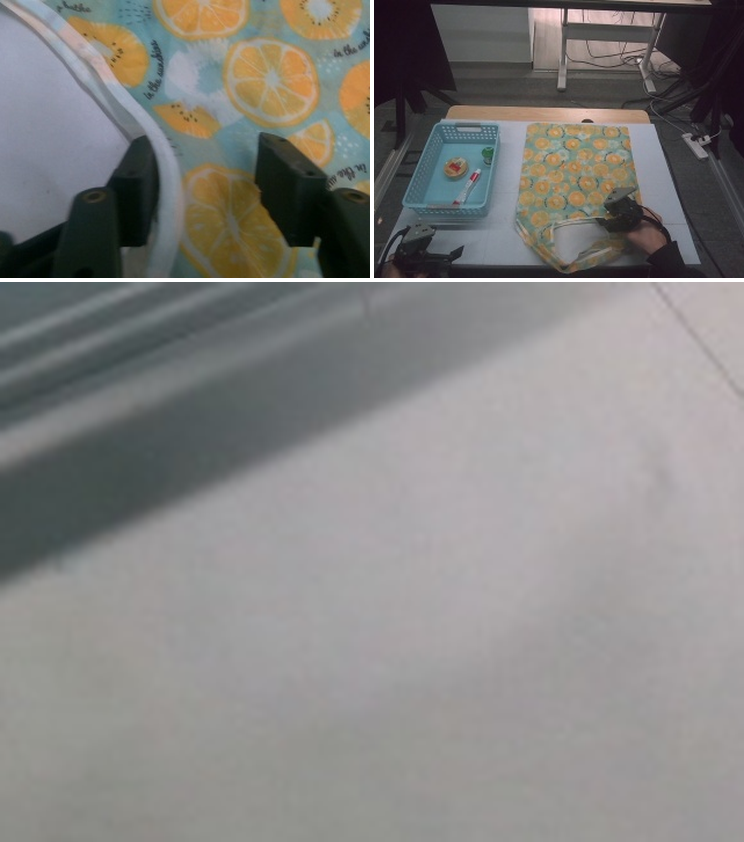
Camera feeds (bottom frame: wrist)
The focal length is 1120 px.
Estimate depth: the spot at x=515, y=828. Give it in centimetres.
roughly 13.4 cm
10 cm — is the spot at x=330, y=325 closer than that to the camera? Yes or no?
no
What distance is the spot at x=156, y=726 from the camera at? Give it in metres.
roughly 0.132 m
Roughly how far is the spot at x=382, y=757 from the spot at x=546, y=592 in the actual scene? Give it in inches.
roughly 1.3 in
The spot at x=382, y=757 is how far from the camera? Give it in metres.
roughly 0.135 m
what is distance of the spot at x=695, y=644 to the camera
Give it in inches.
roughly 5.9 in
